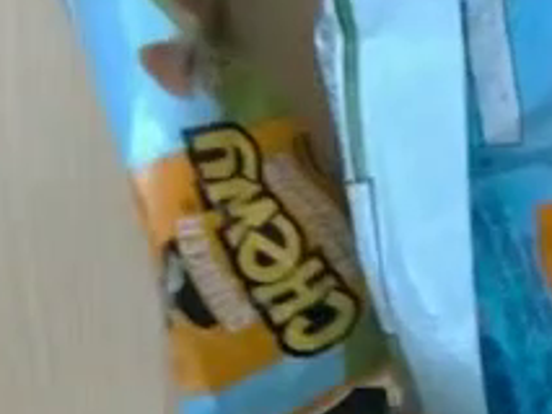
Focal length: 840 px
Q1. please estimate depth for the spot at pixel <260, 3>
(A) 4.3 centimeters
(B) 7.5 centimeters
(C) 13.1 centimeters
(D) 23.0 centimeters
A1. (C)

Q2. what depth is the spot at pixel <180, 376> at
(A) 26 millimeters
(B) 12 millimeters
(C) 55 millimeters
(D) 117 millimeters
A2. (D)

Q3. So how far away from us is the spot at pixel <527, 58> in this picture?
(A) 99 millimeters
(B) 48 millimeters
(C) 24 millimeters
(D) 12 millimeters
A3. (A)

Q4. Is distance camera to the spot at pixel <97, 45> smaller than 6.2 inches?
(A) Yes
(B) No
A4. (A)

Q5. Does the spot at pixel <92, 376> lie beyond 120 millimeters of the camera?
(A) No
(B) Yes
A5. (B)

